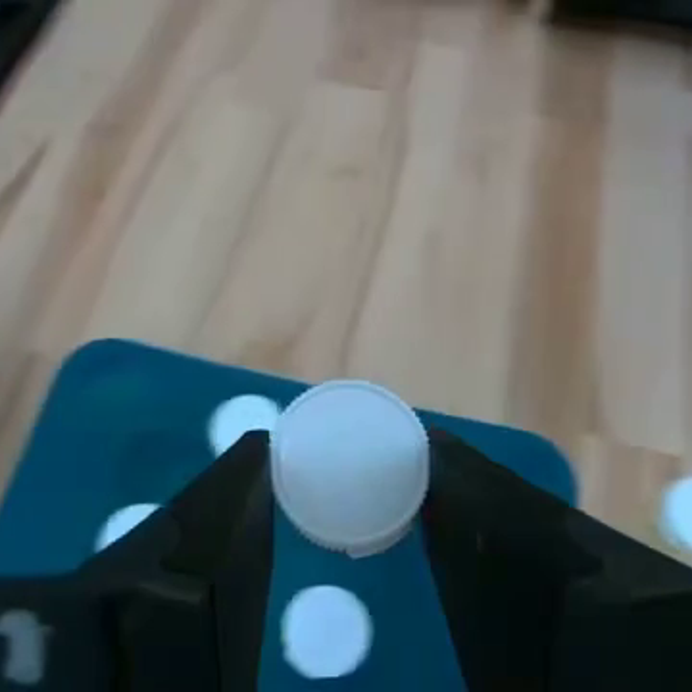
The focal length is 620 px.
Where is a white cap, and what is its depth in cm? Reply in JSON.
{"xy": [350, 441], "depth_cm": 9.9}
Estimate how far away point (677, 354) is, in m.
0.298
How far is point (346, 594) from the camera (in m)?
0.195
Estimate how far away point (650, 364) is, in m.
0.296
